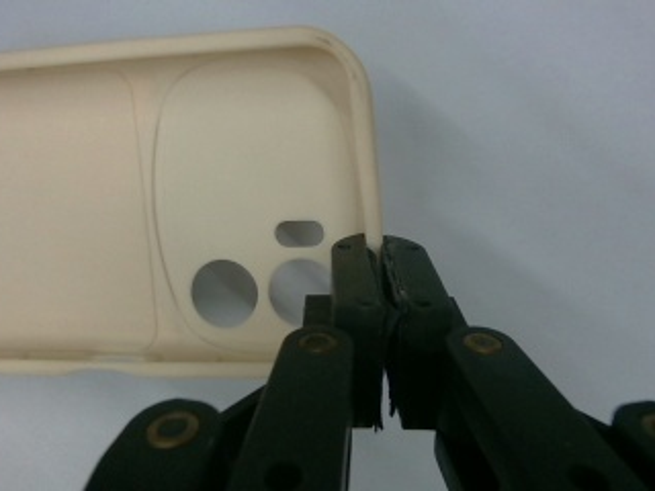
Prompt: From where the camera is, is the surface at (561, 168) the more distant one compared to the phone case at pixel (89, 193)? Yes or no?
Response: yes

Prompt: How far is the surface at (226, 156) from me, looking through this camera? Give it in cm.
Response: 9.1cm

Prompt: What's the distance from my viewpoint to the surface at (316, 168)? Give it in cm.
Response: 9.0cm

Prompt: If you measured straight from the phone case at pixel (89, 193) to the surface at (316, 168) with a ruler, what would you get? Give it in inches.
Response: 1.9in

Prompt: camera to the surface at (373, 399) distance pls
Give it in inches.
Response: 2.8in

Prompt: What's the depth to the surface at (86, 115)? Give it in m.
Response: 0.092m

